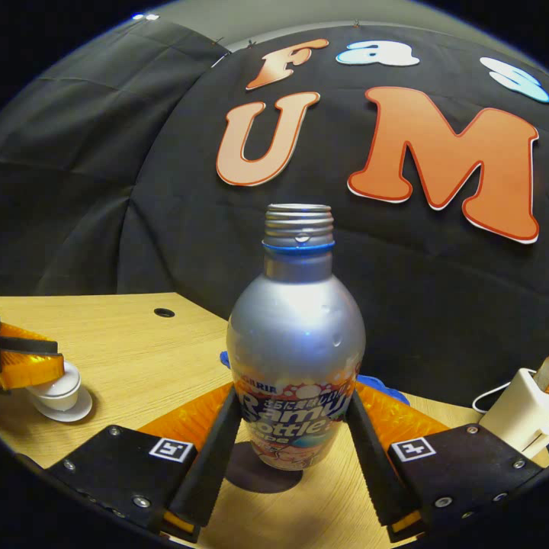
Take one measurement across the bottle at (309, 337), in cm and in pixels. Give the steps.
Physical span ~ 5.6 cm
Endpoints: (226, 337), (364, 337)
Span in pixels = 364 - 226 = 138 px
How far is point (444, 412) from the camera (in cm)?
34.5
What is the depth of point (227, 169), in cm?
56.0
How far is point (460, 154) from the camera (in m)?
0.30
